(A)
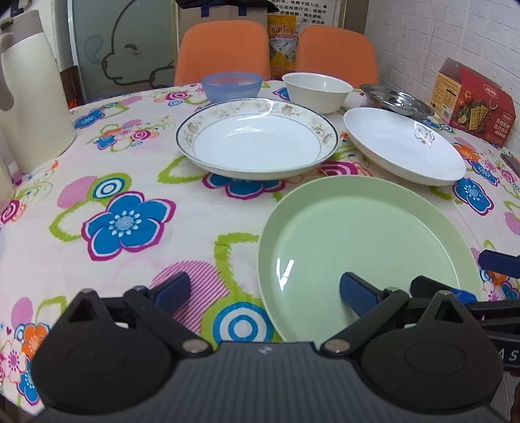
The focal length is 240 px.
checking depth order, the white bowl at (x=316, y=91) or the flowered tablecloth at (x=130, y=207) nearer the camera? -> the flowered tablecloth
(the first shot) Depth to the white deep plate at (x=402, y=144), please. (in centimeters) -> 31.4 cm
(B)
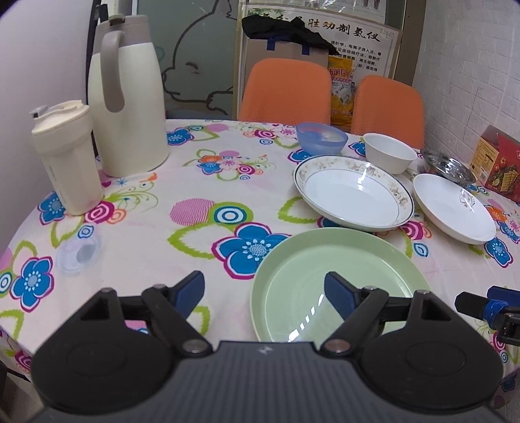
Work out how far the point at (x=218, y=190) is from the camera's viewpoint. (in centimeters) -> 33.3 cm
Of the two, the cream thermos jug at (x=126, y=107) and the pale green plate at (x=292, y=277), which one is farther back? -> the cream thermos jug
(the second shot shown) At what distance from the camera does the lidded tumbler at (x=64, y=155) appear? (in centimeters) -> 20.8 cm
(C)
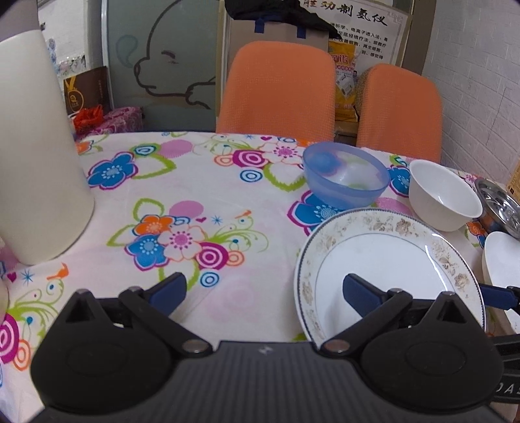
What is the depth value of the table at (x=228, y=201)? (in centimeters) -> 25.3 cm
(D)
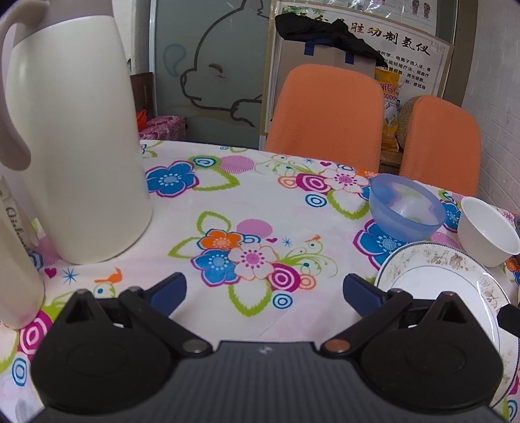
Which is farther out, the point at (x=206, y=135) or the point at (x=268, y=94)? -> the point at (x=206, y=135)
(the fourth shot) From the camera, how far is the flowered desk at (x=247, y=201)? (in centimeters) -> 28.0 cm
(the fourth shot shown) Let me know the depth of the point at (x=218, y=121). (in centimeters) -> 135.1 cm
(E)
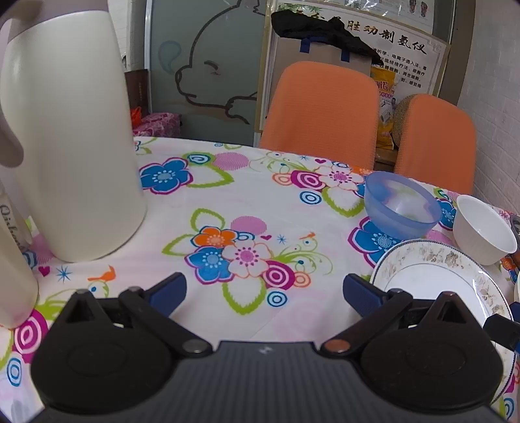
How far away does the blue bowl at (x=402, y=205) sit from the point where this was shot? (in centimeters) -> 28.6 cm
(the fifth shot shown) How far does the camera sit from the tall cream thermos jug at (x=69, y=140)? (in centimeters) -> 12.1 cm
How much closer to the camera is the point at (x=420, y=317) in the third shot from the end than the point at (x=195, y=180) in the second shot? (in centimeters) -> 26.7 cm
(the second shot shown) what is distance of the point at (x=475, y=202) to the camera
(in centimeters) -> 33.7 cm
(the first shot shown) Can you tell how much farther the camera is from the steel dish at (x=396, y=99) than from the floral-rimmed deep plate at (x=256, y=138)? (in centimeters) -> 10.0 cm
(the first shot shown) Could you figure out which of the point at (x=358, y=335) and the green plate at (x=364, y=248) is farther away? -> the green plate at (x=364, y=248)
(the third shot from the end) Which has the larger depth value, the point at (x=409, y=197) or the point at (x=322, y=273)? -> the point at (x=409, y=197)
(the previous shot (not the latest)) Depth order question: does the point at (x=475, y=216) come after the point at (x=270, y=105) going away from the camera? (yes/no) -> no
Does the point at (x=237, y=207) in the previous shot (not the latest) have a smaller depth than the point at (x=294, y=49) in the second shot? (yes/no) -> yes
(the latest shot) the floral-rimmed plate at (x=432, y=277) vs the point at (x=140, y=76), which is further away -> the point at (x=140, y=76)
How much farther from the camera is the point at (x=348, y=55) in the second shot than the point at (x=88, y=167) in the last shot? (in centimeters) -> 99.8 cm
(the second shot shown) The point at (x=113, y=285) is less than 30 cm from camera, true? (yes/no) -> yes
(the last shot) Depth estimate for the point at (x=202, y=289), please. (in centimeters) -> 18.0 cm
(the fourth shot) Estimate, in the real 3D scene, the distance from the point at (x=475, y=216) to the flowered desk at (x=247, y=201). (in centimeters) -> 32.8 cm
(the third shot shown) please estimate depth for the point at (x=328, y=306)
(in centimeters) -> 16.4 cm
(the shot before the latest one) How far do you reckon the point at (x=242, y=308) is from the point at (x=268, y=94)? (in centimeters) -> 117.9 cm
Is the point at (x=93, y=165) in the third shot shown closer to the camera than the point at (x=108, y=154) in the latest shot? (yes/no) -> no
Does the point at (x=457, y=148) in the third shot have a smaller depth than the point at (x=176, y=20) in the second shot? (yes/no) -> yes
